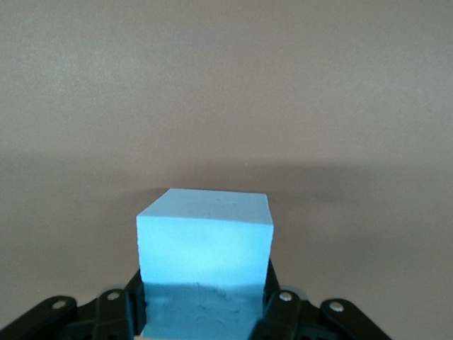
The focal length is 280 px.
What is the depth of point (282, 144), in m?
0.192
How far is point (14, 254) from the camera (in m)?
0.192
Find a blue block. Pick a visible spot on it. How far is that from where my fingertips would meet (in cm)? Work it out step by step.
Where the fingertips would meet: pixel (210, 270), depth ≈ 16.4 cm
Blue block: pixel (205, 240), depth ≈ 12.0 cm
Ahead = object depth − fingertip depth = 12.0 − 16.4 = -4.4 cm
Right of the fingertips ≈ 0.1 cm
Down from the fingertips ≈ -2.9 cm
Straight-line distance = √(ahead² + right² + down²) = √((-4.4)² + 0.1² + (-2.9)²) = 5.3 cm
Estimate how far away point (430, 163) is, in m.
0.201
